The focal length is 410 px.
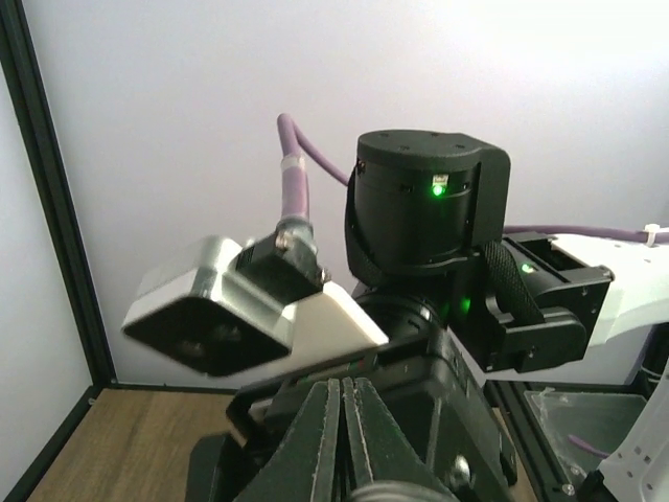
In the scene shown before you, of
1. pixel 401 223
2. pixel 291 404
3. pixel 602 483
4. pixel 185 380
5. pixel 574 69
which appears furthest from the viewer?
pixel 185 380

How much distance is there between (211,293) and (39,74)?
0.634 m

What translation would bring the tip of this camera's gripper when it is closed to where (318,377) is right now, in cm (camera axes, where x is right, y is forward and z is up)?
(-0.8, 5.5, -1.0)

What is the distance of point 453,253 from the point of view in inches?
7.85

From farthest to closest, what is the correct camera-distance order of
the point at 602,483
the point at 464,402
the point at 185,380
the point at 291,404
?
the point at 185,380
the point at 602,483
the point at 291,404
the point at 464,402

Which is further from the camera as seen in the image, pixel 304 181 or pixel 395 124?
pixel 395 124

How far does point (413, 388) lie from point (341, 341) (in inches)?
1.62

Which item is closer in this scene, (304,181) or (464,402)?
(464,402)

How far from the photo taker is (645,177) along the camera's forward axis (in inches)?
24.41

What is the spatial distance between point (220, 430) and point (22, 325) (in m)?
0.328

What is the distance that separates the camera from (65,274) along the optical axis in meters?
0.661

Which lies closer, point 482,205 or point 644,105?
point 482,205

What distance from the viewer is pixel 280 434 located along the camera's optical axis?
5.72 inches

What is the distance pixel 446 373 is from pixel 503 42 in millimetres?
556

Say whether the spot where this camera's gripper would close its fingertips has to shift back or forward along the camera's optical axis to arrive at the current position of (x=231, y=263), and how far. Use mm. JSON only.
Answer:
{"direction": "forward", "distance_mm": 25}

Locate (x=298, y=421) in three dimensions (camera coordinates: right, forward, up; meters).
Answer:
(-0.007, 0.070, -0.029)

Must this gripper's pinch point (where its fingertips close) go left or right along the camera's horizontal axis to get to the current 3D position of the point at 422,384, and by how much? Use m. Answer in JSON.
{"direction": "right", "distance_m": 0.023}

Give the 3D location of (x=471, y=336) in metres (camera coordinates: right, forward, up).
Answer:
(0.073, 0.224, -0.045)

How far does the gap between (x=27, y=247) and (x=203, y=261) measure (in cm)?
61.6

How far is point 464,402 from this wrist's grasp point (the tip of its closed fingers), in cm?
4.9

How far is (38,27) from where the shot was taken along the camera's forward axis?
0.534 meters

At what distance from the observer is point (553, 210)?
642 mm

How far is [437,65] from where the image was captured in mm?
552

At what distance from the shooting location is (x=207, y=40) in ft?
1.769

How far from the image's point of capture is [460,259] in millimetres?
202

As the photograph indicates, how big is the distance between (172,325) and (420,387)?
7.4cm

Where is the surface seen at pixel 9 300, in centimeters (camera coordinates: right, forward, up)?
(-44.9, 55.3, -6.3)
